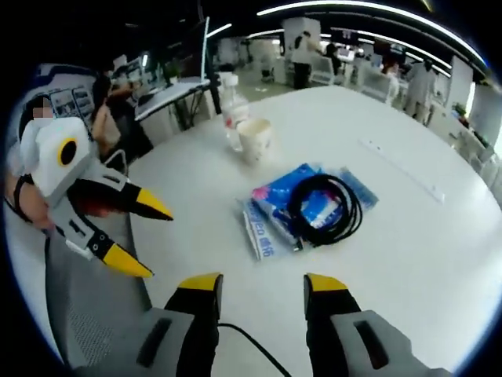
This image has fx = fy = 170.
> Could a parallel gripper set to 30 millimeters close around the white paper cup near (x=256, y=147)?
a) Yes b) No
b)
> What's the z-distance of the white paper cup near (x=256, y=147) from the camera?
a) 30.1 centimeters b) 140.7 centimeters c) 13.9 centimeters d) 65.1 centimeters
a)
